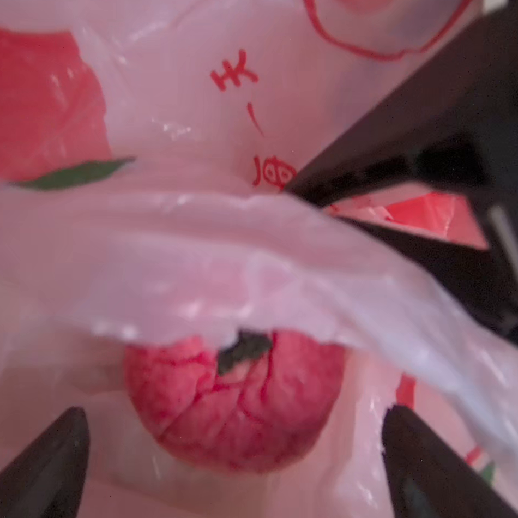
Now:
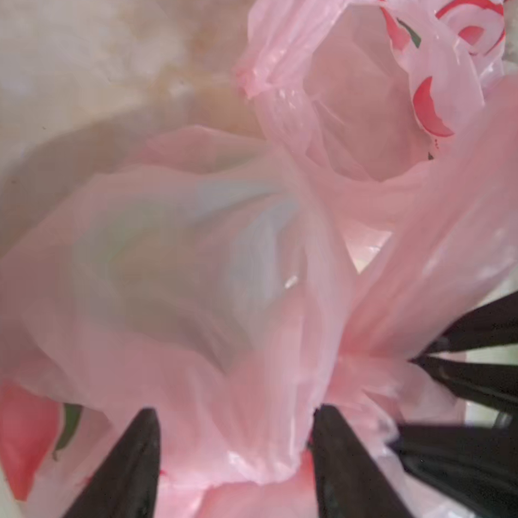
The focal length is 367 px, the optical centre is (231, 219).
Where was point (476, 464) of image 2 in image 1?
moved
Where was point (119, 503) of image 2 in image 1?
on the gripper
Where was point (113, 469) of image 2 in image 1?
on the gripper
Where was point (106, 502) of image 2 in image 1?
on the gripper
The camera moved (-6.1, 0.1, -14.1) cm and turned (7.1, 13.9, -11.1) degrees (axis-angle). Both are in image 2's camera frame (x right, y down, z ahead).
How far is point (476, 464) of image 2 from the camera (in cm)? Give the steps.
Same point in image 1: it moved, so can't triangulate
Depth ≈ 10.8 cm
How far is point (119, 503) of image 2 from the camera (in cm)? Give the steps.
Same point in image 1: it moves with the camera, so can't triangulate
Depth ≈ 6.7 cm
